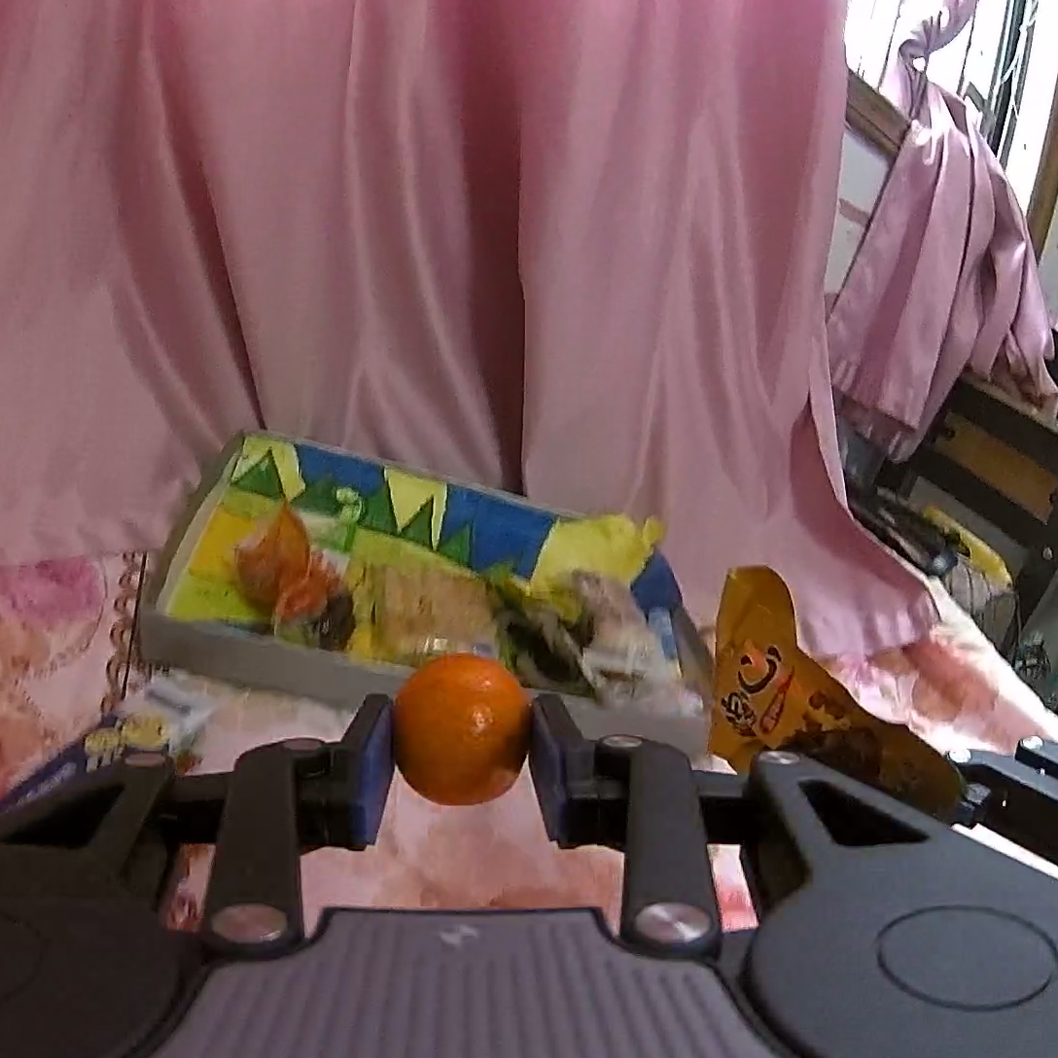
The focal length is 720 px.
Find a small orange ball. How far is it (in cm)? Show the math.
Pixel: (459, 717)
Edges: (461, 653), (461, 805)
Size in the image = 805 - 653 = 152 px
True size ~ 3.1 cm
Distance = focal length * true size / size in the image = 720 * 3.1 / 152 = 14.7 cm
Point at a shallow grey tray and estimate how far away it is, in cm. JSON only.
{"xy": [222, 652], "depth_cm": 36.1}
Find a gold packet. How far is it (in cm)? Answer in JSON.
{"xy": [778, 699], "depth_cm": 20.0}
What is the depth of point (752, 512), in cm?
65.5
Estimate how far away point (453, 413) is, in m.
0.612
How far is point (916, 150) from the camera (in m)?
0.720
